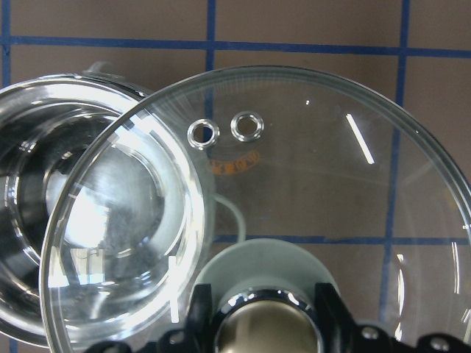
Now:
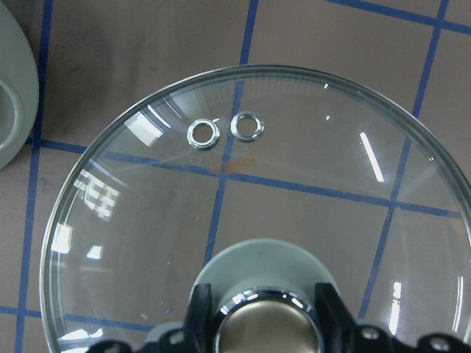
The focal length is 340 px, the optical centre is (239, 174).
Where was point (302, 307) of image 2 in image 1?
moved
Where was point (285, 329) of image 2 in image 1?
moved
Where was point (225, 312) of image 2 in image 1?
moved
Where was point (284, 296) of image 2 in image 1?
moved
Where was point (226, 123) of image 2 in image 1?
moved
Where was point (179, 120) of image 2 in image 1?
moved
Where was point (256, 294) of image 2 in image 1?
moved
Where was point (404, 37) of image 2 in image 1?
out of view
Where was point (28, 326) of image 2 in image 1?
out of view
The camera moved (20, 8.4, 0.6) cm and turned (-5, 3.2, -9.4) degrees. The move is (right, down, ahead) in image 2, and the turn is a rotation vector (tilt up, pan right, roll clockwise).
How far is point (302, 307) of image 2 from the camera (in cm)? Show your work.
In image 1: it moved, so can't triangulate
Estimated depth ~ 12.9 cm
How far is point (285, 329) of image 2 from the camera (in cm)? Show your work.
In image 1: it moved, so can't triangulate
Estimated depth ~ 12.7 cm
